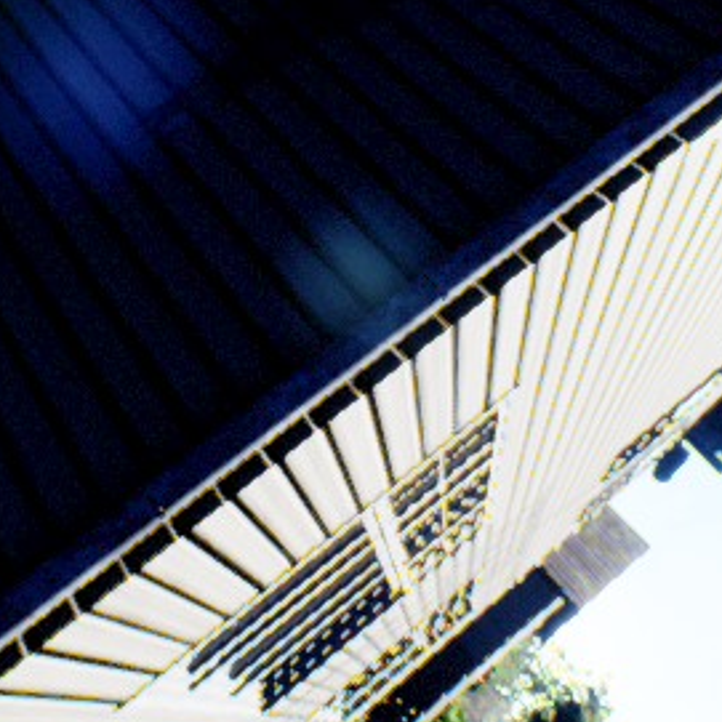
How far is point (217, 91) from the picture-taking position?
10.1ft

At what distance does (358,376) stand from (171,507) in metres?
0.66

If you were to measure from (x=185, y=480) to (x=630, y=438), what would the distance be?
673 cm

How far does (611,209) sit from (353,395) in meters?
1.05

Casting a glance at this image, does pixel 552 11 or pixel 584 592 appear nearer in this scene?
pixel 552 11

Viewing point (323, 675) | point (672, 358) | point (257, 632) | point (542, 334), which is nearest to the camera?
point (542, 334)

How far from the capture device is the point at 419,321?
8.55 ft

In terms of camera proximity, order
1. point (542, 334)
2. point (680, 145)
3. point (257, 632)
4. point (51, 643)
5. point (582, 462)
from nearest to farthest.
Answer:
1. point (51, 643)
2. point (680, 145)
3. point (542, 334)
4. point (257, 632)
5. point (582, 462)

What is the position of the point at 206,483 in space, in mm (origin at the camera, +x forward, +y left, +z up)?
(2478, 445, -333)

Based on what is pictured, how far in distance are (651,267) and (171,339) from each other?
219 cm

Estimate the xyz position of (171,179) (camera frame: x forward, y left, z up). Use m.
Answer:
(2.96, 0.68, 0.65)

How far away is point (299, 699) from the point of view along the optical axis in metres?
6.97

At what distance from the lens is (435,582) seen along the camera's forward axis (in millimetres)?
7057

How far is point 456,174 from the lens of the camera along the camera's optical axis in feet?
9.41

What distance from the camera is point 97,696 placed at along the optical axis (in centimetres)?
322

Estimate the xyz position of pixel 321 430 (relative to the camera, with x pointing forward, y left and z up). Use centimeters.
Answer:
(262, 13, -19)

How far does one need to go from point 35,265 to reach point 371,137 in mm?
1271

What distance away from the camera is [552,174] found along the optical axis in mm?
2714

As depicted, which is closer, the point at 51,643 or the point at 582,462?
the point at 51,643

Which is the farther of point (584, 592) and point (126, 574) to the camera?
point (584, 592)

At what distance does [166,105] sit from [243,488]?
4.84 ft

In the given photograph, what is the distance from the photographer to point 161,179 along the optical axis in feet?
9.72

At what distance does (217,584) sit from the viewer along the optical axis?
3.15m
